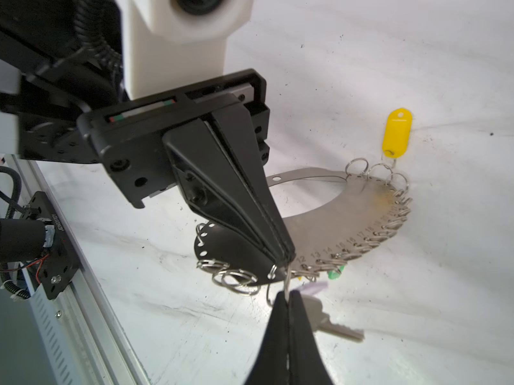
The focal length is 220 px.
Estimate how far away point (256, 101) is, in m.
0.150
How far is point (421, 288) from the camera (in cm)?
18.5
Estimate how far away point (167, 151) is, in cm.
10.5
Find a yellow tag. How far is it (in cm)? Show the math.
Location: (400, 118)
Opposite edges: (392, 157), (402, 108)
Apparent size = sqrt((402 - 392)**2 + (157 - 108)**2) = 50 px
Physical size ~ 5.0 cm
Distance from the camera = focal length * physical size / apparent size = 220 * 5.0 / 50 = 22.0 cm
